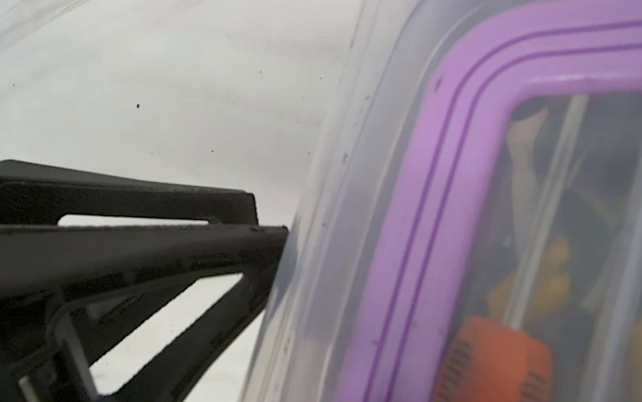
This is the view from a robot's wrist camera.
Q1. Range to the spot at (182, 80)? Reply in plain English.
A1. Its depth is about 32.9 cm.

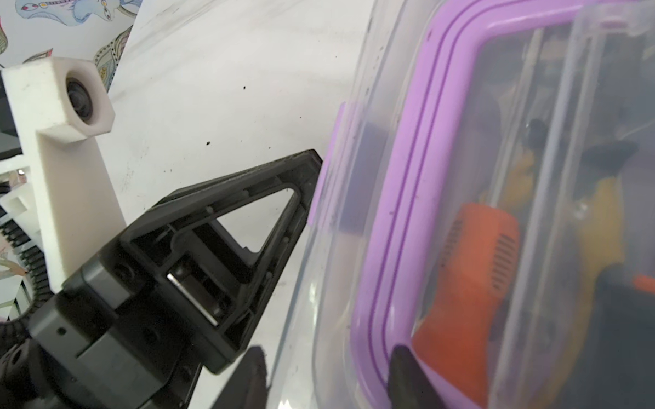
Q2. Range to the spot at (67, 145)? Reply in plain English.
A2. Its depth is about 15.2 cm.

